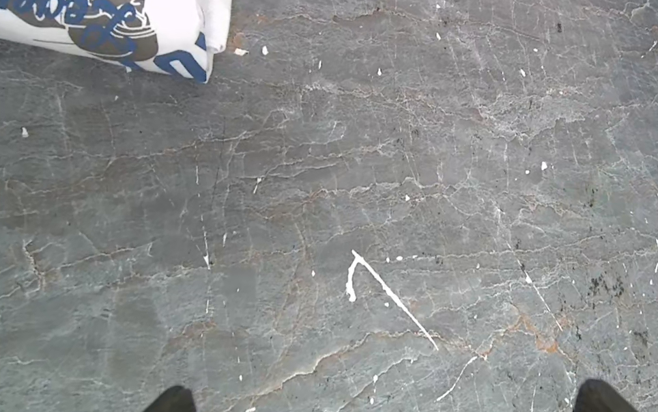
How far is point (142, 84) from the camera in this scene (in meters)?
0.25

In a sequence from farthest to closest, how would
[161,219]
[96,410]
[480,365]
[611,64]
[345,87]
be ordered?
1. [611,64]
2. [345,87]
3. [480,365]
4. [161,219]
5. [96,410]

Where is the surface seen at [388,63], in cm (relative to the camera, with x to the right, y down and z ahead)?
(4.1, -9.0, 29.8)

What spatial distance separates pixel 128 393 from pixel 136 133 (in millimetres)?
114

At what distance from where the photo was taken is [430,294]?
0.870 ft

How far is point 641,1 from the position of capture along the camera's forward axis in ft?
1.30

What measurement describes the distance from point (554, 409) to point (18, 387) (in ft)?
0.88

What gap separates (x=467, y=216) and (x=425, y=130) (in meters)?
0.06

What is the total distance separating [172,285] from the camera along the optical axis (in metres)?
0.23

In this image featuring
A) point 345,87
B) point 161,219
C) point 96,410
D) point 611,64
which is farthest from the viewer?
point 611,64

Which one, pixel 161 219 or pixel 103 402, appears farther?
pixel 161 219

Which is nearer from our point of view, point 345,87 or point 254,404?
point 254,404

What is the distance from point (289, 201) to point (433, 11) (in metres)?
0.17

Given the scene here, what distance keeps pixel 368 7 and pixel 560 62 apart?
0.17 m

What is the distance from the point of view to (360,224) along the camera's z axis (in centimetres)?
26.6

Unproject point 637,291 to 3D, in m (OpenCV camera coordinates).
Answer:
(0.219, 0.056, 0.305)

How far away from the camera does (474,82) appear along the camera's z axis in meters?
0.31

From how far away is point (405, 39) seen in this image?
0.31 metres

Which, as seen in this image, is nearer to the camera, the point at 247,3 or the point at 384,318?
the point at 384,318

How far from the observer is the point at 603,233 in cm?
31.0

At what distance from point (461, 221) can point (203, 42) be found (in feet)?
0.58

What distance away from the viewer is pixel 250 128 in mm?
263

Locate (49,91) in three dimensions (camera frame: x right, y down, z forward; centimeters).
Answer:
(-13.5, -5.4, 24.2)
